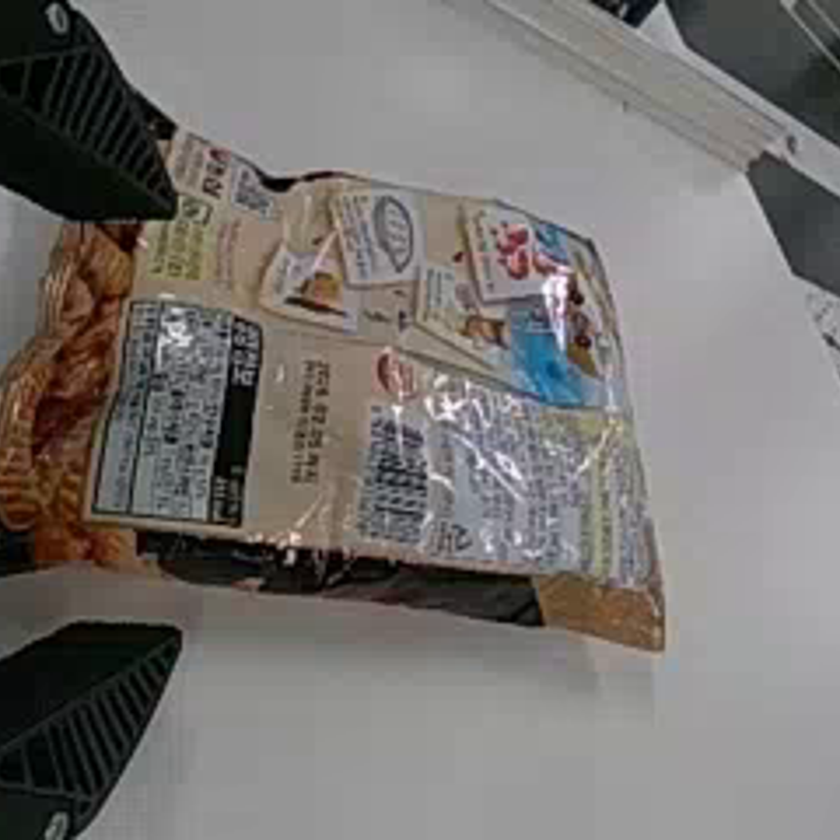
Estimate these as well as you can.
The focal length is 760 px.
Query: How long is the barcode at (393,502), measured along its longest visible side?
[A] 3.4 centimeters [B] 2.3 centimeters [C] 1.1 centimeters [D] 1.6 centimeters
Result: [A]
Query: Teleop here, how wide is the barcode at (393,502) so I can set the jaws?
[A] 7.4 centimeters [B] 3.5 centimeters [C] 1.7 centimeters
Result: [C]
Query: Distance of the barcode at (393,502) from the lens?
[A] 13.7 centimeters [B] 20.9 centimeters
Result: [B]
